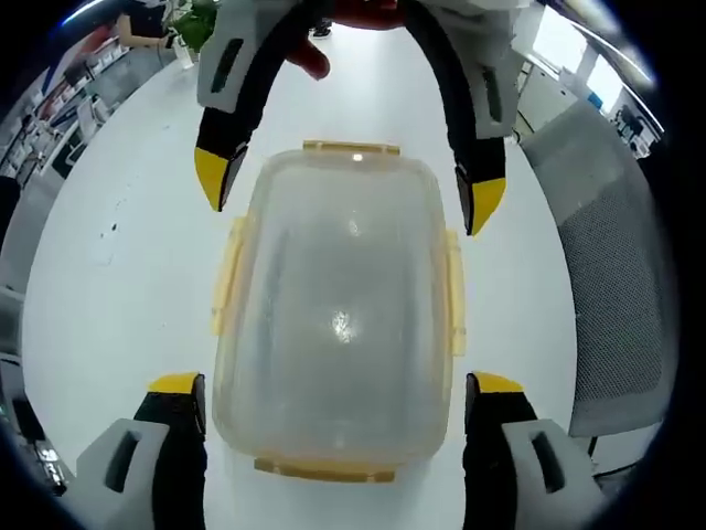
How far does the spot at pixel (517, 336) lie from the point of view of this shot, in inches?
6 in
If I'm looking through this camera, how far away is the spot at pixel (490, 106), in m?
0.06 m
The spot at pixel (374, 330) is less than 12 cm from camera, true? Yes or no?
no
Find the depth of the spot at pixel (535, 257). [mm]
192 mm
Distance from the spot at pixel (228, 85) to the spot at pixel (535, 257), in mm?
291 mm
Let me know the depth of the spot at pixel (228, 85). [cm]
6 cm
